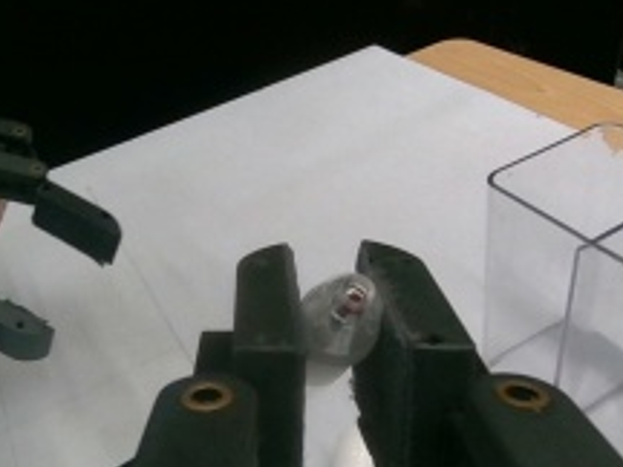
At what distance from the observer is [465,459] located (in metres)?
0.07

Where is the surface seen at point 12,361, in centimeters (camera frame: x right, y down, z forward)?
(-16.1, 6.9, 32.4)

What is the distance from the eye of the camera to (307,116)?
0.50m

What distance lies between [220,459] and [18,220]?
1.401ft

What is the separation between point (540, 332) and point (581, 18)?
4.144ft

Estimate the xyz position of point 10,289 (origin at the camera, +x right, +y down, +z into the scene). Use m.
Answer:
(-0.186, 0.035, 0.374)

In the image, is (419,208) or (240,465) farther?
(419,208)

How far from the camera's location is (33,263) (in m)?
0.39

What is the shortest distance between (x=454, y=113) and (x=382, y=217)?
5.34 inches

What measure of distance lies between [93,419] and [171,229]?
0.15 meters

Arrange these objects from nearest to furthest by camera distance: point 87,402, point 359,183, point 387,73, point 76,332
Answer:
point 87,402, point 76,332, point 359,183, point 387,73

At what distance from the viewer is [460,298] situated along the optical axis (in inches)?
12.58

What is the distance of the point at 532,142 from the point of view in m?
0.43

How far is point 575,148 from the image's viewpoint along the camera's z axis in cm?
23.9

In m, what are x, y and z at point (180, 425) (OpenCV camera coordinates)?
(-0.014, 0.020, 0.064)

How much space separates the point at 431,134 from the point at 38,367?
0.984 feet

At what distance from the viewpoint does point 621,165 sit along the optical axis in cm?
24.2

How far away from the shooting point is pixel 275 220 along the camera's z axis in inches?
15.60

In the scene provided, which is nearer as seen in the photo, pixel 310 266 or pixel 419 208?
pixel 310 266

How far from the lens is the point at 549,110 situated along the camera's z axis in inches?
19.68

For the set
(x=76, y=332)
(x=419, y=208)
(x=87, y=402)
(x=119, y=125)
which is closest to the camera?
(x=87, y=402)

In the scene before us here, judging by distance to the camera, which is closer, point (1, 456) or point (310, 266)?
point (1, 456)

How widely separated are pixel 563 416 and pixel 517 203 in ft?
0.50
